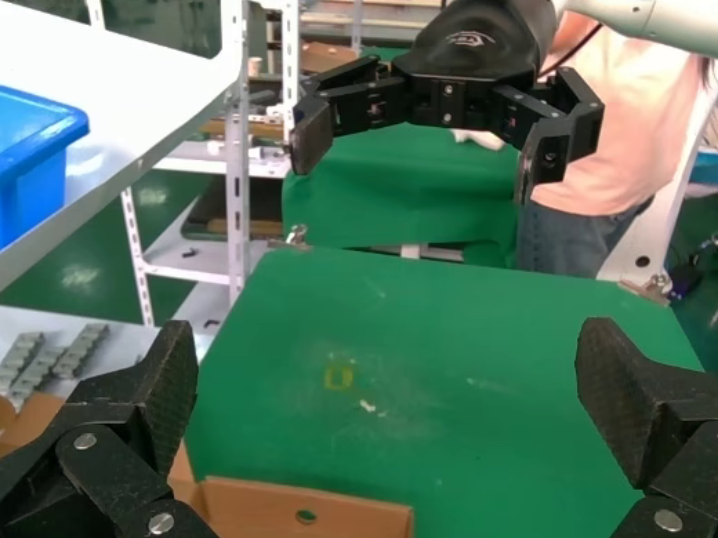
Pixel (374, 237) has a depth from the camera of 56.6 in.
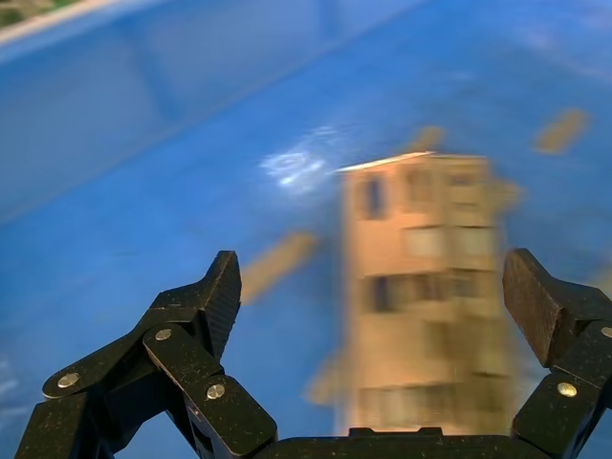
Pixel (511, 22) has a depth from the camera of 12.2 in.
